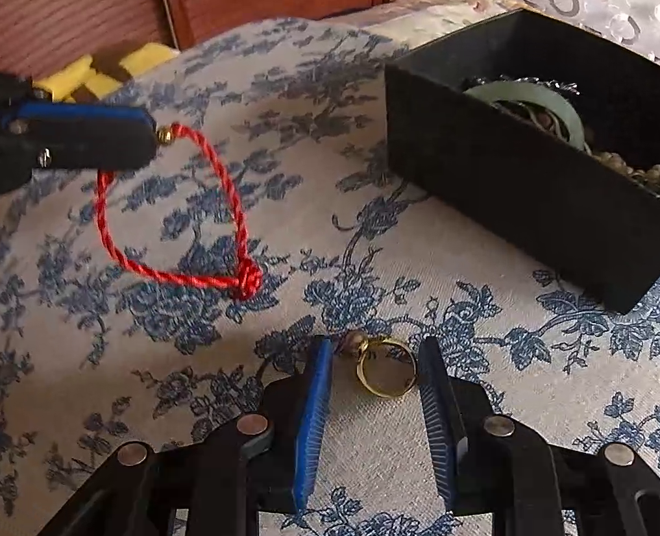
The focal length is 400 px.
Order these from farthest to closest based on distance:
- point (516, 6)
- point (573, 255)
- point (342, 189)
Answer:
point (516, 6) > point (342, 189) > point (573, 255)

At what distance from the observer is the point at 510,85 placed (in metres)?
0.169

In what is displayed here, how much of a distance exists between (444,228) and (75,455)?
0.178 meters

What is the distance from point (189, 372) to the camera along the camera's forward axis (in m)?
0.137

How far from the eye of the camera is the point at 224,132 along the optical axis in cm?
22.3

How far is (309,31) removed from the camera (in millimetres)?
305

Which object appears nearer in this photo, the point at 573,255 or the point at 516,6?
the point at 573,255

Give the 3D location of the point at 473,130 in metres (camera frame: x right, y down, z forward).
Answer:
(0.050, -0.049, 0.130)

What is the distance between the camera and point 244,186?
19.1cm

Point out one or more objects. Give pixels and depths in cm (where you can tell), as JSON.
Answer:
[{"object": "gold ring", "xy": [385, 365]}, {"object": "green bangle", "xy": [526, 98]}, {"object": "blue floral bedspread", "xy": [603, 429], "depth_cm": 10.4}]

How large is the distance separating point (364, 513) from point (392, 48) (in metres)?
0.286

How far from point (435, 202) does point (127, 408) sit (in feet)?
0.502

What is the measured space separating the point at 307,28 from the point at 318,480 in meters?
0.343

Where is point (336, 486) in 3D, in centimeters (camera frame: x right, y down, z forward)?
(0.0, 6.7, 10.9)

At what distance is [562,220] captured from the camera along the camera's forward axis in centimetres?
12.3

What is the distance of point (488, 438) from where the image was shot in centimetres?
7.3

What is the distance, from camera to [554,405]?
11.3 centimetres

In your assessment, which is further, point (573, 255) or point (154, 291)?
point (154, 291)
